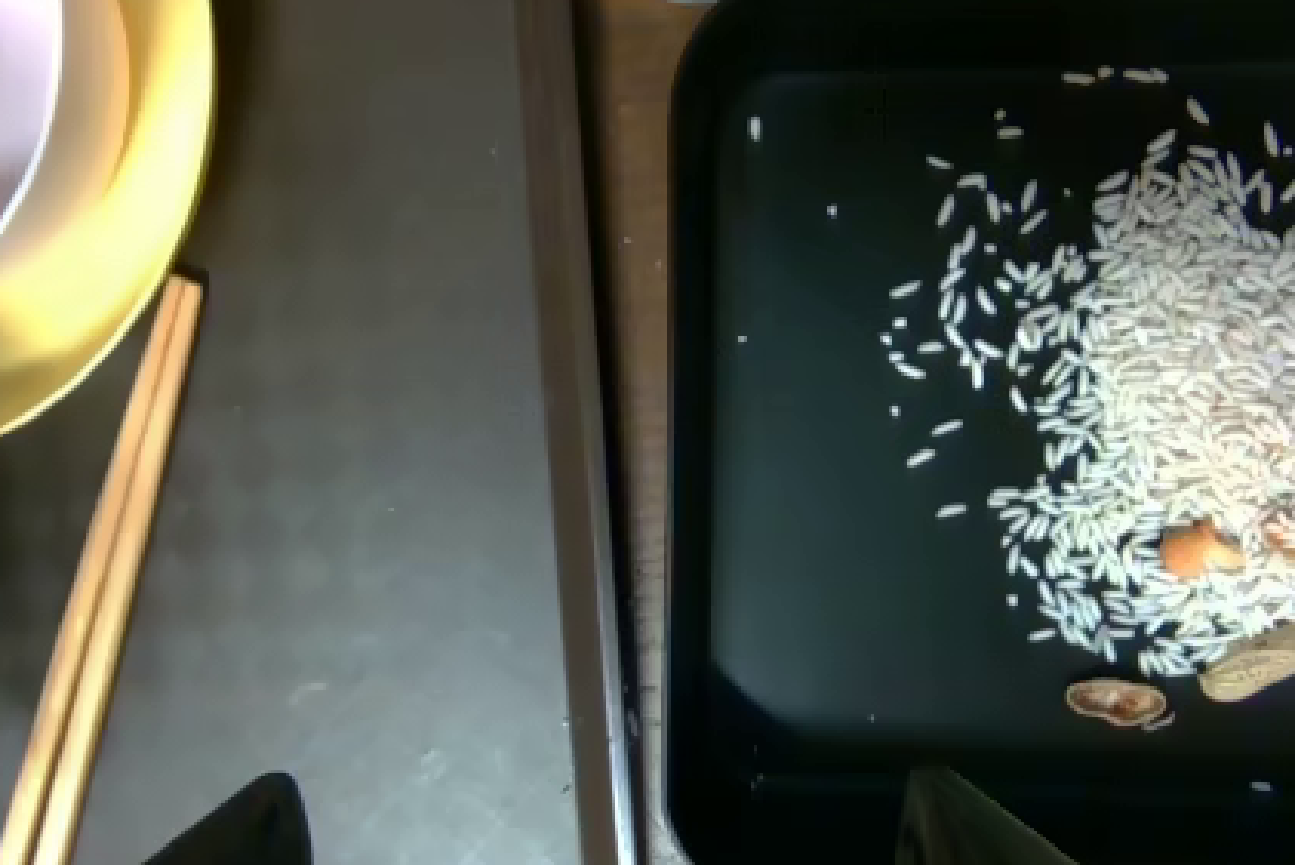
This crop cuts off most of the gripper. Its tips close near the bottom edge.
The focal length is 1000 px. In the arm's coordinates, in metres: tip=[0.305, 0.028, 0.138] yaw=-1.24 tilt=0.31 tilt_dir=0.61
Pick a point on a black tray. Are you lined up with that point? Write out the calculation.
Black tray: at (844, 709)
Spot straight below the gripper: (641, 559)
Offset right in the picture ≈ 0.049 m
Offset up in the picture ≈ -0.036 m
Picture right, in the arm's axes = (cos(yaw), sin(yaw)) = (cos(-1.24), sin(-1.24)) = (0.325, -0.946)
Picture up, in the arm's axes = (-sin(yaw), cos(yaw)) = (0.946, 0.325)
Move = offset right · picture right + offset up · picture up = 0.049 · (0.325, -0.946) + (-0.036) · (0.946, 0.325) = (-0.018, -0.058) m
Target = tip + move = (0.305, 0.028) + (-0.018, -0.058) = (0.287, -0.030) m
Distance to move = √((-0.018)² + (-0.058)²) = 0.061 m
Lined up (within 0.02 m)? 0.061 ≥ 0.02, so no
